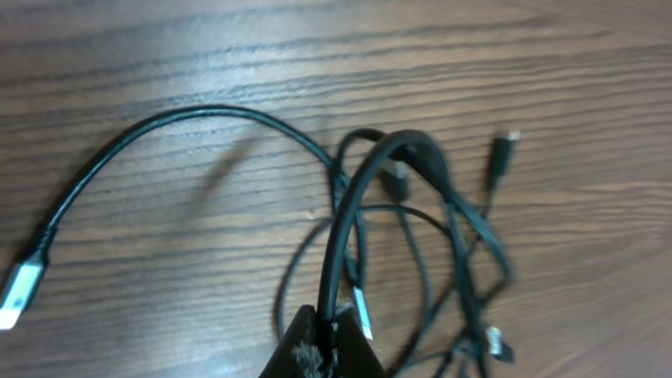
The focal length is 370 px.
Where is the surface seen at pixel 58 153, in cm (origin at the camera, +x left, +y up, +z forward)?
(10.9, 1.4, 14.2)

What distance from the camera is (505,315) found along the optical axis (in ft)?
0.947

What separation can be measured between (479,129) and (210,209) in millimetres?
172

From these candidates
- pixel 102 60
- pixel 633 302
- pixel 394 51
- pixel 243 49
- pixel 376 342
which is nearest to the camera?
pixel 102 60

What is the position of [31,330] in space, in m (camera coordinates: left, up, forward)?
(0.126, -0.059, 0.148)

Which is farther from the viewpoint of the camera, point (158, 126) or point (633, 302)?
point (633, 302)

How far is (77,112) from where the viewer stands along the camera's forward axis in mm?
143

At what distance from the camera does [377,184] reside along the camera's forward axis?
0.211m

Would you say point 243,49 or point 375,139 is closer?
point 243,49

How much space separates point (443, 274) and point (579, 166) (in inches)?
5.92

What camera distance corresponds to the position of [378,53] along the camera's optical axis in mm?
197

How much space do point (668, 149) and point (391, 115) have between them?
0.320m

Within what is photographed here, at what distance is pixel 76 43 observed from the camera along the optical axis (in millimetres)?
139

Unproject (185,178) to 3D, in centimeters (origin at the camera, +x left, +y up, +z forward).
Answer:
(6.8, 0.5, 16.5)

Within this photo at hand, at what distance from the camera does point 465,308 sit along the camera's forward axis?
265 millimetres

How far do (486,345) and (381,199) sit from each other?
0.523ft

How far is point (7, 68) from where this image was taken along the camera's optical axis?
131mm

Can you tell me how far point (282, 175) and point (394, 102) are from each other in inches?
2.97

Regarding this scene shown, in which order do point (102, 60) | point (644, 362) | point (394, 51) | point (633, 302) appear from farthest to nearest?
point (644, 362) → point (633, 302) → point (394, 51) → point (102, 60)

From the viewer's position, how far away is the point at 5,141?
0.134 meters

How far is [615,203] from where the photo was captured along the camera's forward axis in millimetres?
330

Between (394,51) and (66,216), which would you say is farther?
(394,51)

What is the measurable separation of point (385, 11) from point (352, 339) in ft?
0.571
